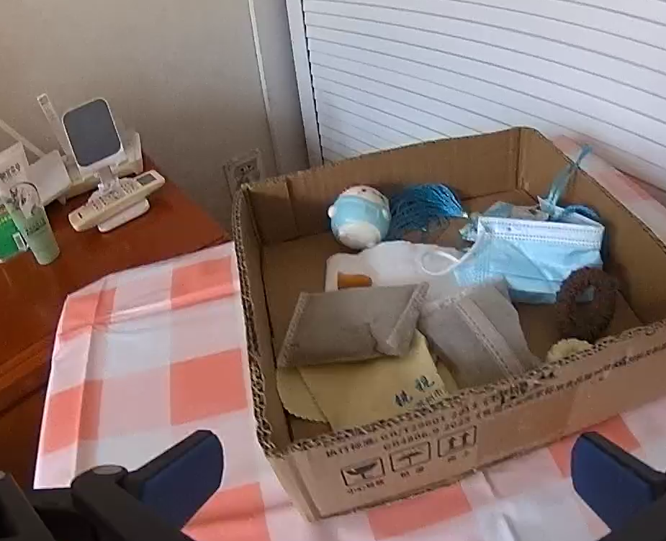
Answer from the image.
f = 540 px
<question>Is the surface at x=86, y=262 farther from the camera than the yellow cleaning cloth at x=375, y=391? True or false?</question>
<answer>True</answer>
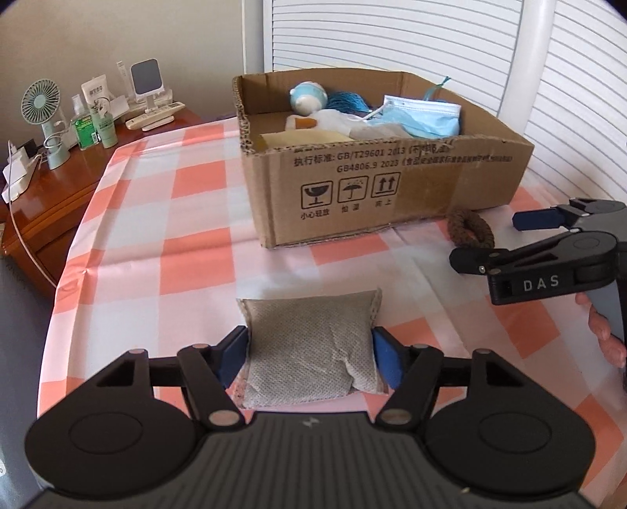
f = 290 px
<question>Is the surface at x=123, y=271 farther from the camera than the grey pouch at x=310, y=345? True or false?</question>
<answer>True</answer>
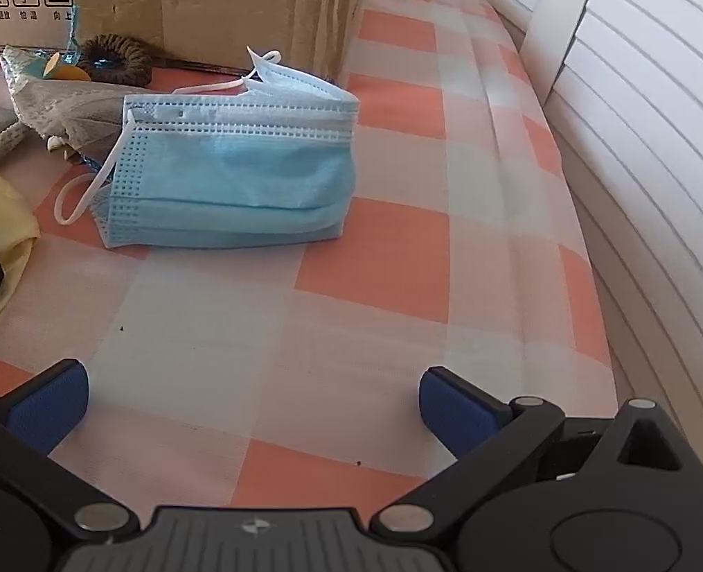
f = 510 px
<question>Is the checked tablecloth at x=412, y=258 farther from the camera than the surface at x=170, y=143? True or false?</question>
<answer>True</answer>
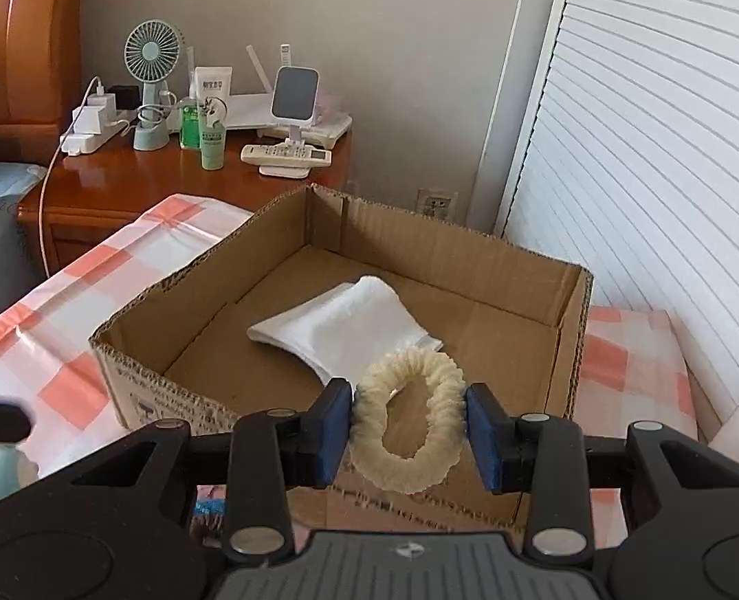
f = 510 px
<question>Is the surface at x=286, y=343 farther from the camera than the surface at x=392, y=273? True or false?</question>
<answer>False</answer>
